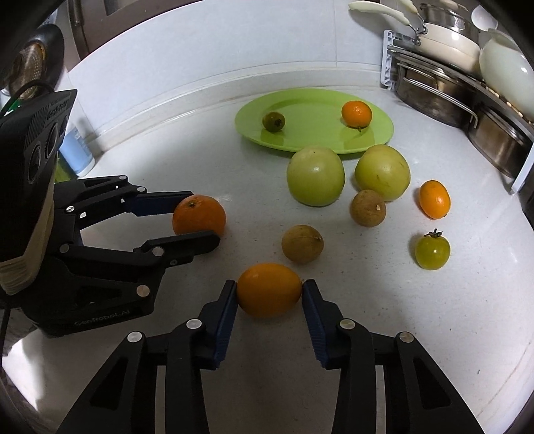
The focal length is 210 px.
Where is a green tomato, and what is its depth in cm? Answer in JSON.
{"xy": [316, 172], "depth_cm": 14.4}
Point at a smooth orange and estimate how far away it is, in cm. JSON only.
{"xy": [269, 289], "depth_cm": 10.5}
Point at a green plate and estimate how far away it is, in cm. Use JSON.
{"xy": [312, 112], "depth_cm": 27.3}
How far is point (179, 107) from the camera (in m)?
0.347
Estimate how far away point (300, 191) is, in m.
0.156
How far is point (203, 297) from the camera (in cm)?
13.6
